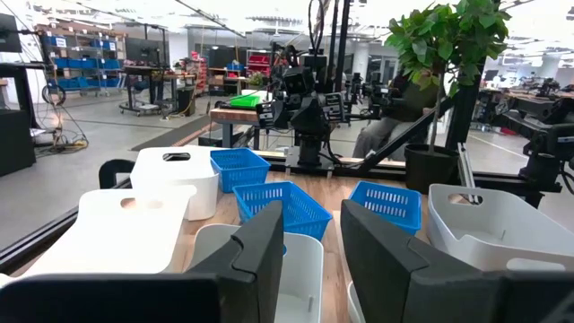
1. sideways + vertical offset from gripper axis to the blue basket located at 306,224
You'd move 1.3 cm right and 16.1 cm down.
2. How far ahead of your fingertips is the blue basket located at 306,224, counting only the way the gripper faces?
Around 25.3 cm forward.
